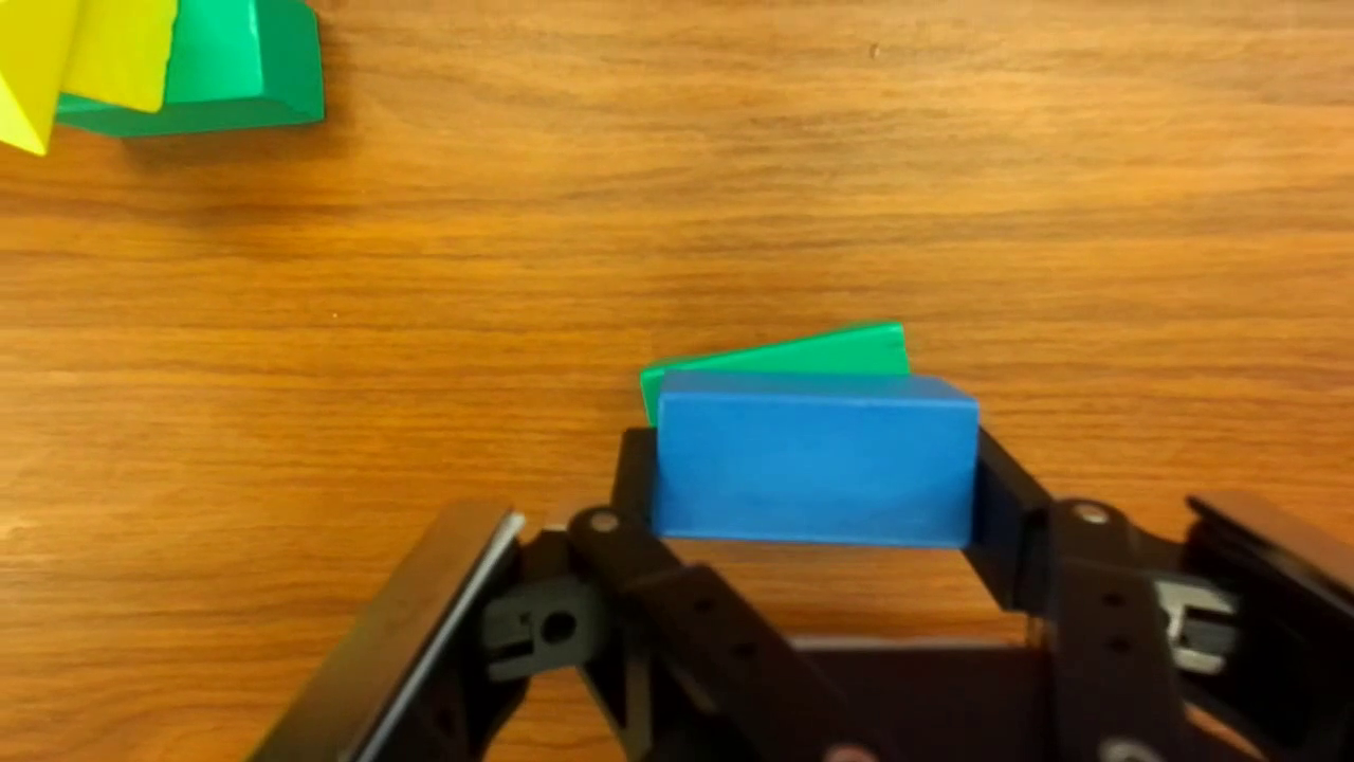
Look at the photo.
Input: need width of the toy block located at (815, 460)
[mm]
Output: roughly 35 mm
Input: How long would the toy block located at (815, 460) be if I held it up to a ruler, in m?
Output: Roughly 0.061 m.
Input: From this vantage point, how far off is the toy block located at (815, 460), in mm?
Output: Estimated at 151 mm.
